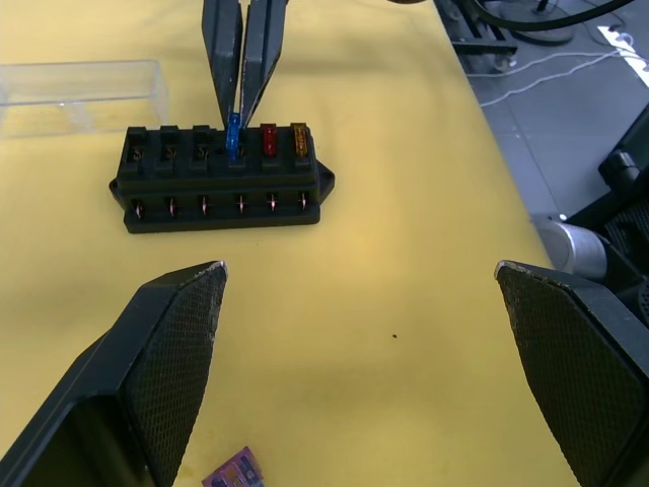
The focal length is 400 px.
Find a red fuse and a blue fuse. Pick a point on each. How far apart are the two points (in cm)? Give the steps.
Red fuse: at (269, 129), depth ≈ 18.1 cm
Blue fuse: at (235, 119), depth ≈ 17.4 cm
Difference across the image ≈ 1.4 cm
Depth difference = 18.1 − 17.4 = 0.7 cm
Straight-line distance = √(difference across the image² + depth difference²) = √(1.4² + 0.7²) = 1.6 cm
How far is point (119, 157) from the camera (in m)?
0.222
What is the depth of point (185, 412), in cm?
7.4
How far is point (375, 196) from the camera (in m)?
0.213
